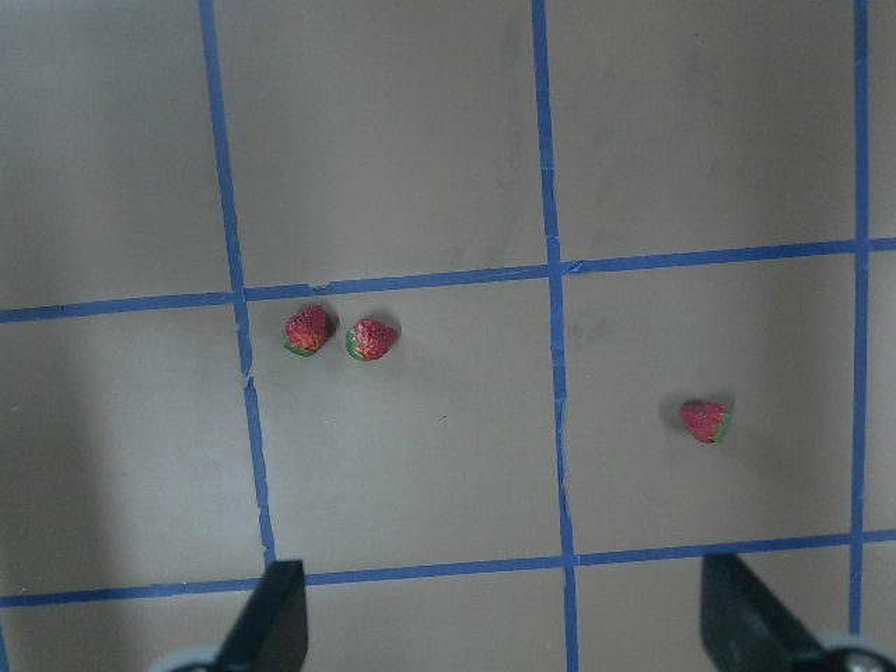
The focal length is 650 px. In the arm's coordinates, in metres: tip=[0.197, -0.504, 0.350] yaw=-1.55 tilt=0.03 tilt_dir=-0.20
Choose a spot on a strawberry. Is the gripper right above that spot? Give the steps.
Strawberry: at (707, 419)
Where the gripper would land: (467, 377)
Error right in the picture ~ 0.179 m
Error up in the picture ~ -0.031 m
Picture right, in the arm's axes = (cos(yaw), sin(yaw)) = (cos(-1.55), sin(-1.55)) = (0.021, -1.000)
Picture up, in the arm's axes = (-sin(yaw), cos(yaw)) = (1.000, 0.021)
Move = error right * picture right + error up * picture up = 0.179 * (0.021, -1.000) + (-0.031) * (1.000, 0.021) = (-0.027, -0.180) m
Target = tip + move = (0.197, -0.504) + (-0.027, -0.180) = (0.170, -0.684) m
Length of the move = sqrt((-0.027)**2 + (-0.180)**2) = 0.182 m
Lined up (within 0.02 m)? 0.182 >= 0.02, so no
